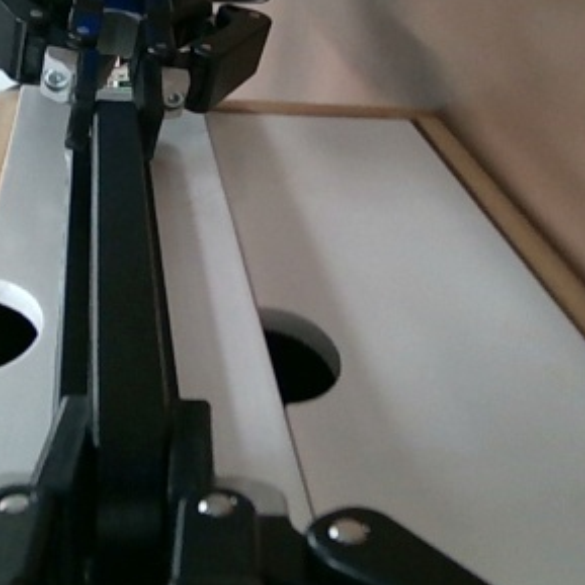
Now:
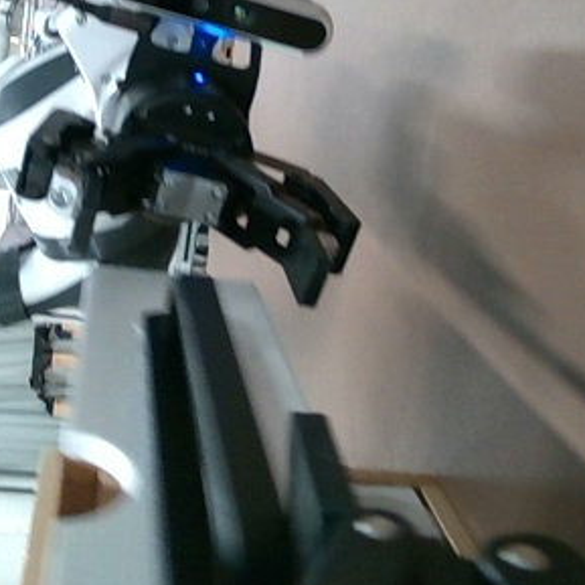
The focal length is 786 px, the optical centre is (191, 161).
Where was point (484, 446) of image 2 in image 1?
[480, 56]
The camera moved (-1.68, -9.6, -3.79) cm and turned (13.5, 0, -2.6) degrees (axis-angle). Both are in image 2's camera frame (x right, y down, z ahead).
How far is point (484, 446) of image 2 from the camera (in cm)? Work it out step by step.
Match in image 1: (480, 56)
Lens distortion: small
Without the rotation = (480, 56) rotated by (-13.5, 0, 2.6) degrees = (480, 255)
Shift in y = 255 - 446 = -191 px
Pixels from centre = 255 - 161 = 94 px
Depth = (focal length × move down - pixels from centre × move ahead) / shift = (786 × (-9.6) - 94 × (-3.79)) / (-191) = (-7545.6 - (-356.26)) / (-191) = -7189.34 / (-191) = 37.6 cm
